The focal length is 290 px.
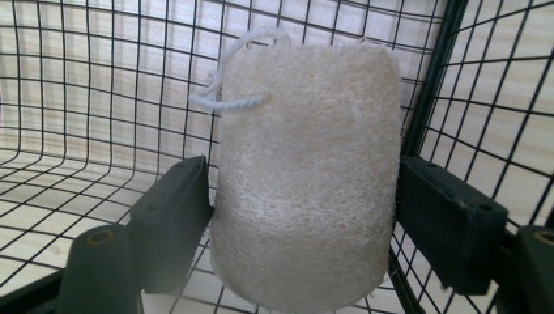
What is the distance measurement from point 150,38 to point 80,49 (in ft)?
0.125

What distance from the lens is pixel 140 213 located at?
0.064 metres

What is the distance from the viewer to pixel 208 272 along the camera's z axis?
16.8cm

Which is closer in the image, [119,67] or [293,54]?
[293,54]

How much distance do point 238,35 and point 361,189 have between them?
97 millimetres

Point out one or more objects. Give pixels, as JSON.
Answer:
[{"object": "black wire-mesh basket", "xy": [79, 98]}]

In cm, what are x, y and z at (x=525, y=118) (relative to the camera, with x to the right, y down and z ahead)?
(6.3, -1.0, 7.1)

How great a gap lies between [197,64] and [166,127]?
36mm

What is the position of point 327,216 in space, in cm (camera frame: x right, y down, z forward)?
(1.2, 1.4, 6.7)

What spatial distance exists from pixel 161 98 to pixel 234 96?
0.087m

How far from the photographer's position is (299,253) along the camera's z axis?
68mm

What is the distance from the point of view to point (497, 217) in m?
0.062

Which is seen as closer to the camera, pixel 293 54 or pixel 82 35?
pixel 293 54

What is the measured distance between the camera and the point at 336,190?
6.6 centimetres

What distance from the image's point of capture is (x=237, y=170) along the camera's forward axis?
71 mm

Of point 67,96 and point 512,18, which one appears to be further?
point 67,96

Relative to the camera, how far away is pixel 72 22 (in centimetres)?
13.7

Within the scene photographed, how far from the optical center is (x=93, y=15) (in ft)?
0.442
